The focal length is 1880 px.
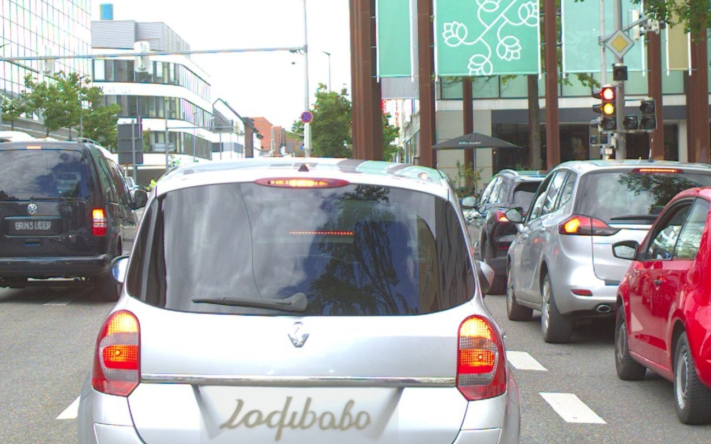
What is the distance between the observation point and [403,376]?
670 cm

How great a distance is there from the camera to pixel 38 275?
20874 mm

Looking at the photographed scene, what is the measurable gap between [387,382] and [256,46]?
58908 mm

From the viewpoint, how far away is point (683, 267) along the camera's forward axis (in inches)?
481

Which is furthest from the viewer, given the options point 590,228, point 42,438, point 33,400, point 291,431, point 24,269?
point 24,269

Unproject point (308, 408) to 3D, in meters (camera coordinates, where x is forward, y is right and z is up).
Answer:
(6.79, -0.17, -0.67)

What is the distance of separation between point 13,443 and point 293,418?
416 cm

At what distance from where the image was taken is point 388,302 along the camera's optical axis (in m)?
6.73

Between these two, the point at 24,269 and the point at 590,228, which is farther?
the point at 24,269

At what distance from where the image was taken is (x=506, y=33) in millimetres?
64807

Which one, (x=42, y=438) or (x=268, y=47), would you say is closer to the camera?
(x=42, y=438)

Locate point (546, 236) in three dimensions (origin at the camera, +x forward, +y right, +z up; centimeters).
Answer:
(1891, 192, -15)

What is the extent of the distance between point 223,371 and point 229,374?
63 mm

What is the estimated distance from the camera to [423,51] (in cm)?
6473

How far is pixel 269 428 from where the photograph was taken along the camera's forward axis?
6736 millimetres

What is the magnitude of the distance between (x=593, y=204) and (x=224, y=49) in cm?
4941

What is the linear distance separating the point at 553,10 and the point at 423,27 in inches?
179

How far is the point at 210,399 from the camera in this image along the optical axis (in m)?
6.68

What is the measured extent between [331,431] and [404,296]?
1.80 feet

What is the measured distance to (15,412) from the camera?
1182 centimetres

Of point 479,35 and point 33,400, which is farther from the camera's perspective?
point 479,35

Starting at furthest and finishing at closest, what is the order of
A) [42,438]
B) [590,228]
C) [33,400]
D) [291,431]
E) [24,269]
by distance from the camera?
[24,269]
[590,228]
[33,400]
[42,438]
[291,431]

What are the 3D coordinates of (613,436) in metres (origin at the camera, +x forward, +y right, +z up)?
(10.97, 1.51, -1.24)
